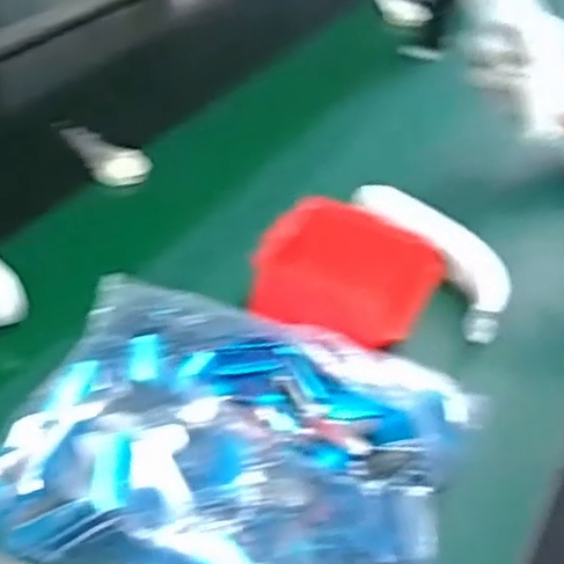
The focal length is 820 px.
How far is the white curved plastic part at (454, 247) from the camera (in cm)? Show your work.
Edge pixels: (363, 185), (492, 341)
Actual size ≈ 19.0 cm
Size in the image = √((492 - 363)² + (341 - 185)²) = 202 px
Distance from the camera = focal length · actual size / size in the image = 820 · 19.0 / 202 = 77.1 cm
